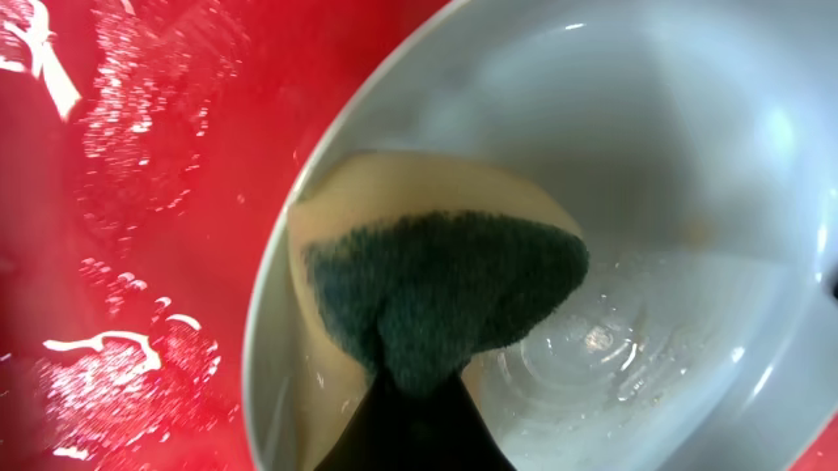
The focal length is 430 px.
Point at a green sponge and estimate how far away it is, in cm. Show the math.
Position in the image: (437, 283)
Edges: (428, 211), (477, 352)
Apparent span = sqrt((477 - 428)**2 + (352 - 211)**2) = 149 px
Actual span ~ 3.2 cm
Depth = focal length * actual span / apparent span = 430 * 3.2 / 149 = 9.2 cm
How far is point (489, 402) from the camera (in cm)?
11.8
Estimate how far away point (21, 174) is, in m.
0.078
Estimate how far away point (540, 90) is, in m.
0.093
